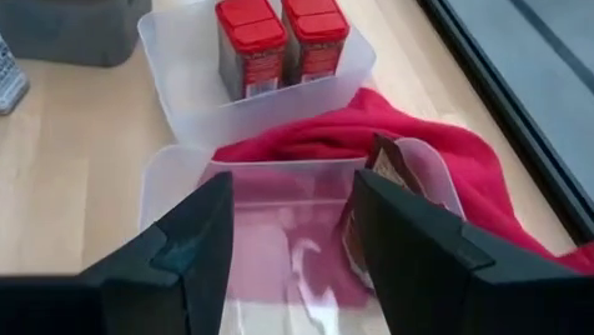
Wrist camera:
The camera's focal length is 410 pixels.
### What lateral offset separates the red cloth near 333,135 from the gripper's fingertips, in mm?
right by 50 mm

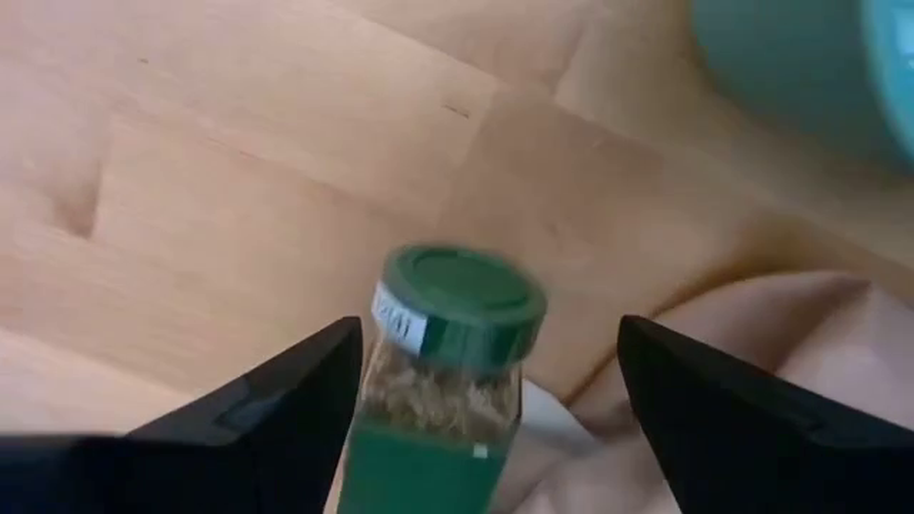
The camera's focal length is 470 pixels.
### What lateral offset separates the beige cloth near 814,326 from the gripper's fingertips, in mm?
right by 86 mm

